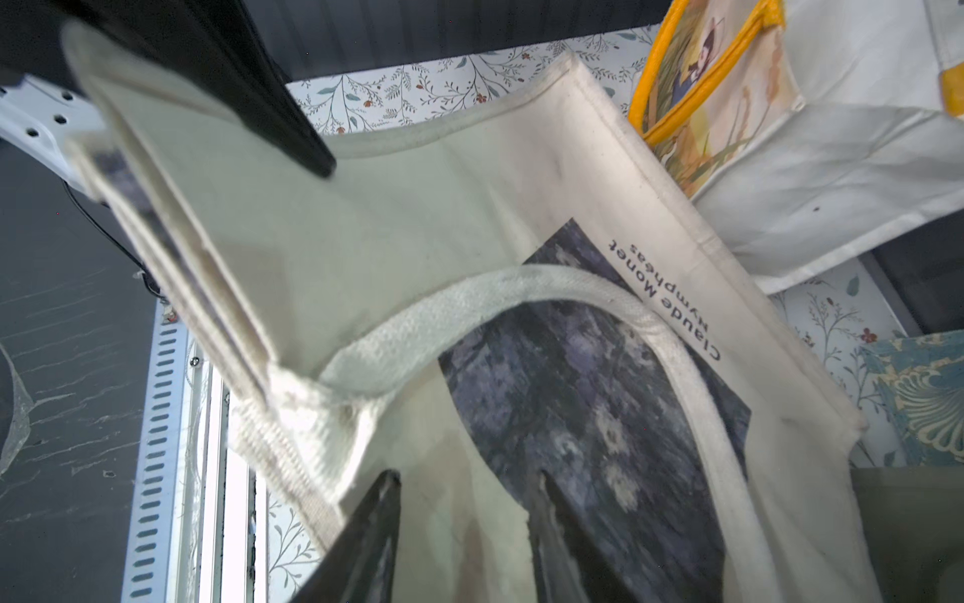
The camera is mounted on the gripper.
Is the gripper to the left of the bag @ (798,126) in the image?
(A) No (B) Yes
B
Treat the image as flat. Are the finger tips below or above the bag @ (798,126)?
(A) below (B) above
A
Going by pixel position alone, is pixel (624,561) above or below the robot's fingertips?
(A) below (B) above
A
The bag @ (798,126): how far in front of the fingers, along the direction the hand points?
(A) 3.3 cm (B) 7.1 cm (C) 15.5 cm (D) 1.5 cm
C
